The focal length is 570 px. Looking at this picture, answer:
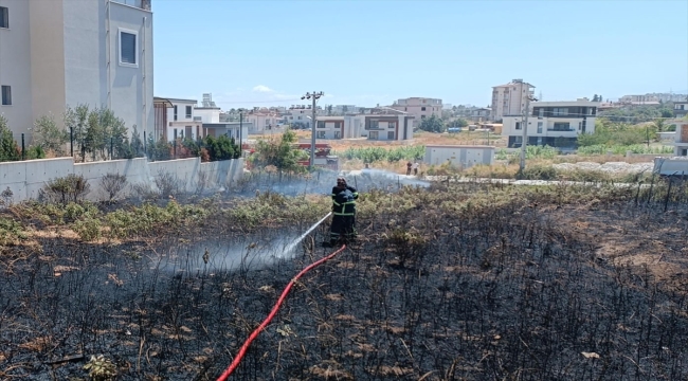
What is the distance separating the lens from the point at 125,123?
80.3 feet

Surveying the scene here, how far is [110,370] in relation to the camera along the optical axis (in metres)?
4.62

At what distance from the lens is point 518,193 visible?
68.0 feet

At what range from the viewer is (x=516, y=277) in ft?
28.8

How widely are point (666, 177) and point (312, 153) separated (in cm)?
2109

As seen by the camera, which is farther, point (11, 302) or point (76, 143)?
point (76, 143)

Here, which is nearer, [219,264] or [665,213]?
[219,264]

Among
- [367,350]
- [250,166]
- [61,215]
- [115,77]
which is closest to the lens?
[367,350]

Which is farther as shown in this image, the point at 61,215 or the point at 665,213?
the point at 665,213

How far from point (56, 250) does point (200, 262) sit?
257cm

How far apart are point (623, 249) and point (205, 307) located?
846 cm

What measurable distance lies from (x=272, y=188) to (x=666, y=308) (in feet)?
52.6

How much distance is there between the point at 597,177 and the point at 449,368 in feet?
84.4

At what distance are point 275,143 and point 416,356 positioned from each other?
22.9 m

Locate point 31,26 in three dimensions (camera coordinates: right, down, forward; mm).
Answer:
(-11966, -6256, 21719)

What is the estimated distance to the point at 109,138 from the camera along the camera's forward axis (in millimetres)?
19281

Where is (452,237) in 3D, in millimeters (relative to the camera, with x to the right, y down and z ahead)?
(2220, 964, 11617)

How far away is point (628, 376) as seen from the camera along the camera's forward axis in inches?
215

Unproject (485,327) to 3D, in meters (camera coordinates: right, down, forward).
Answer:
(1.63, 1.58, 6.54)

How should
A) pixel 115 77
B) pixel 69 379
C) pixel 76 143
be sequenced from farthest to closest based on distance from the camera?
pixel 115 77 → pixel 76 143 → pixel 69 379

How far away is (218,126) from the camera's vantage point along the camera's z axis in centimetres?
5181

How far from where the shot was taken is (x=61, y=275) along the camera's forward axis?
793 cm

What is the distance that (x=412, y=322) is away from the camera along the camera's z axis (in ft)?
21.2
